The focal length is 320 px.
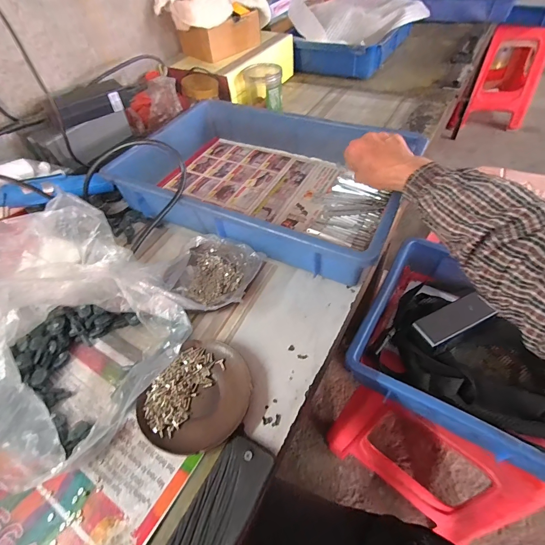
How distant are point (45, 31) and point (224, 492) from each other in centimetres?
73.2

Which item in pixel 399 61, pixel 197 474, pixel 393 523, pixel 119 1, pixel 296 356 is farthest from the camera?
pixel 399 61

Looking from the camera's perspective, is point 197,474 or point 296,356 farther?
point 296,356

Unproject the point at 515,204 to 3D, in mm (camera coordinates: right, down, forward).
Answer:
(232, -65, 308)

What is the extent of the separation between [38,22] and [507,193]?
2.388ft

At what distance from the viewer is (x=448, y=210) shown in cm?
32.9

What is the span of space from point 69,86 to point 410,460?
3.786 ft

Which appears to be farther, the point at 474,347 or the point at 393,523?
the point at 474,347

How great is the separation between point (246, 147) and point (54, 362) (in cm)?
50.0

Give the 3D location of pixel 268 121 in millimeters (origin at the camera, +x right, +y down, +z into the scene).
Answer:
(-7, -281, 602)

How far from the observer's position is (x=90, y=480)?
0.987 feet

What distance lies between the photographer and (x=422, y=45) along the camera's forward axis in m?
0.920

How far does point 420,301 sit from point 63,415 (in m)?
0.543

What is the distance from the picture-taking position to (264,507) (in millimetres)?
423

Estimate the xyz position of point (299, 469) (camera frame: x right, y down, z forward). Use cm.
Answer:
(7.1, 50.9, 83.7)

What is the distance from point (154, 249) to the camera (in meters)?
0.495

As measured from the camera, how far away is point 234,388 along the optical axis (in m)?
0.339

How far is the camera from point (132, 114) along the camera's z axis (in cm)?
66.2

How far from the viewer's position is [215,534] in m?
0.262

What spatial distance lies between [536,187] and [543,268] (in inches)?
28.14

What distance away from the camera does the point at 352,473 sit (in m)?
0.835

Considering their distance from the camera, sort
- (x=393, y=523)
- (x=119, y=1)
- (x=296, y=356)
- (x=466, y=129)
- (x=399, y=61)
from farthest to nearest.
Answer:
(x=466, y=129) → (x=399, y=61) → (x=119, y=1) → (x=393, y=523) → (x=296, y=356)
